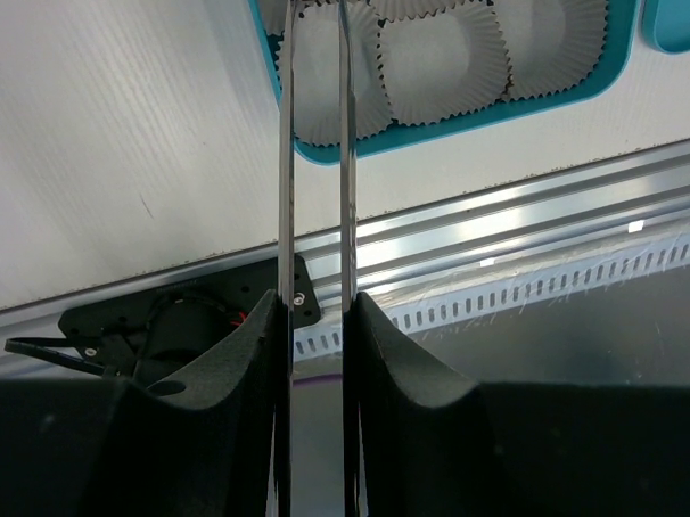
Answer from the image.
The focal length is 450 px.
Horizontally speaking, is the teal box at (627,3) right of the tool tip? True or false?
true
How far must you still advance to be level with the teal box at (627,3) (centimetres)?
15.8
